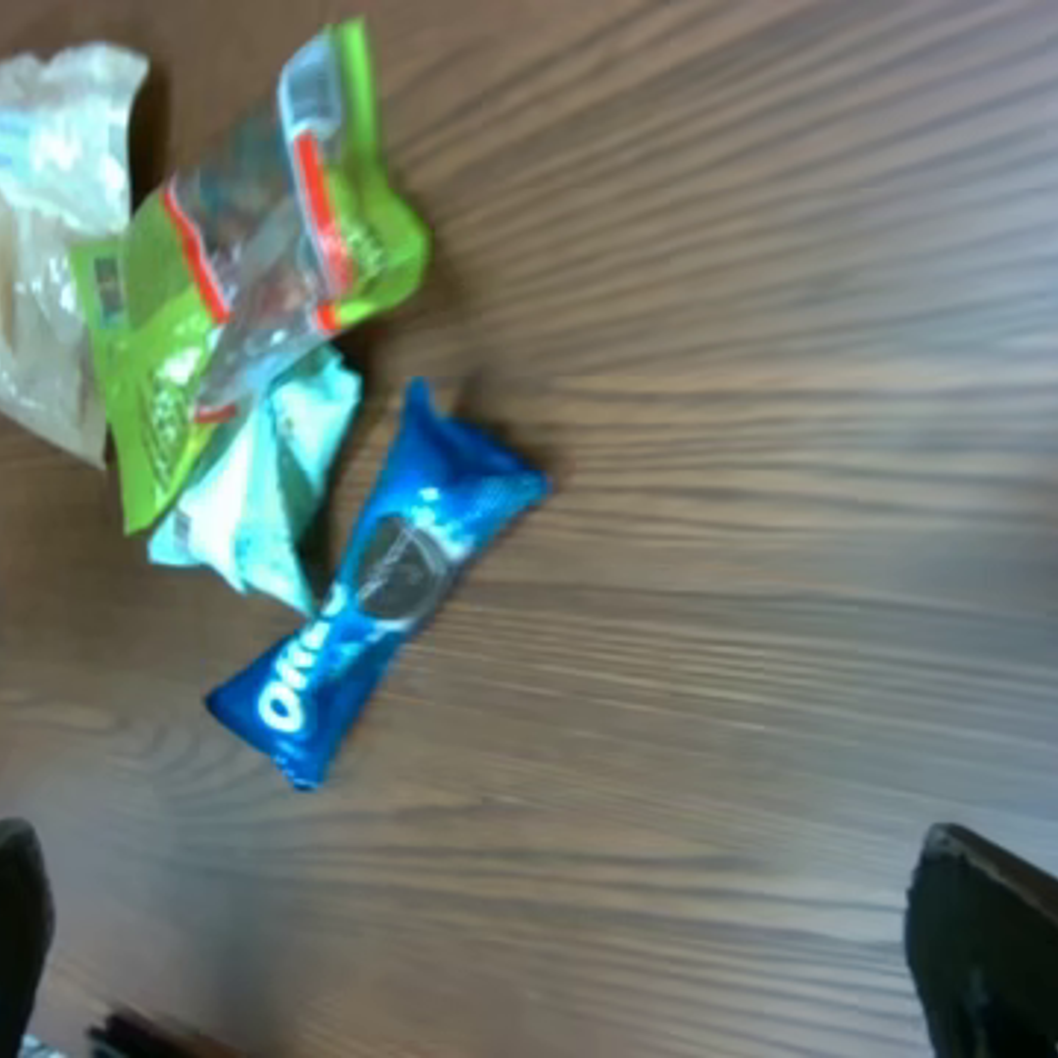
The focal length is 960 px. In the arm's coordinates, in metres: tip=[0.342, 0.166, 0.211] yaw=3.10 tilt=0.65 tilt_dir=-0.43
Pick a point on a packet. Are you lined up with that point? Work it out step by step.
Packet: pixel (459, 483)
Spot straight below the gripper: (921, 530)
Offset right in the image ≈ -0.140 m
Offset up in the image ≈ 0.004 m
Image right, in the arm's axes = (cos(yaw), sin(yaw)) = (cos(3.10), sin(3.10)) = (-0.999, 0.042)
Image up, in the arm's axes = (-sin(yaw), cos(yaw)) = (-0.042, -0.999)
Move = offset right × image right + offset up × image up = -0.140 × (-0.999, 0.042) + 0.004 × (-0.042, -0.999) = (0.140, -0.010) m
Goal = tip + move = (0.342, 0.166) + (0.140, -0.010) = (0.482, 0.156) m
Length of the move = √(0.140² + (-0.010)²) = 0.140 m
Lined up (within 0.02 m)? 0.140 ≥ 0.02, so no
